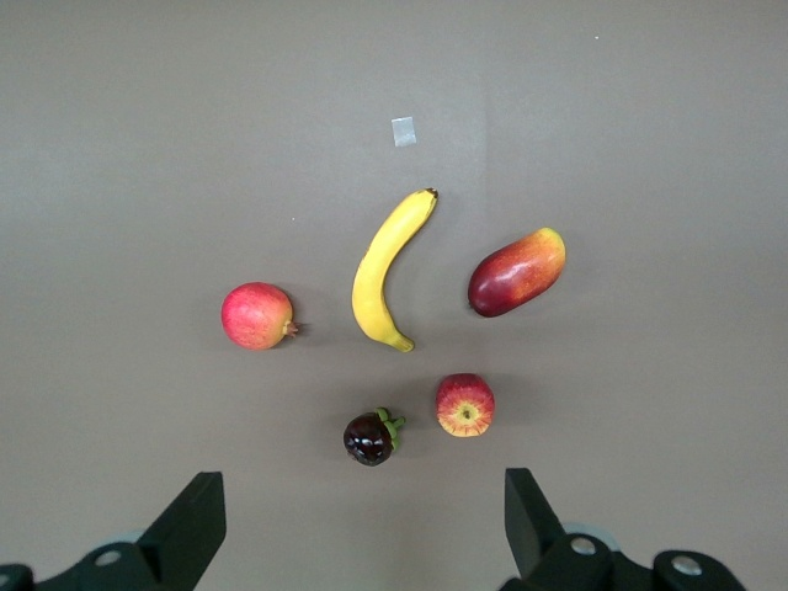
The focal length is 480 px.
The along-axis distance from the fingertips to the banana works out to 37 cm.
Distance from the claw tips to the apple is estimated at 37 cm.
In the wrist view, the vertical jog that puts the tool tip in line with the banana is 6 cm up.
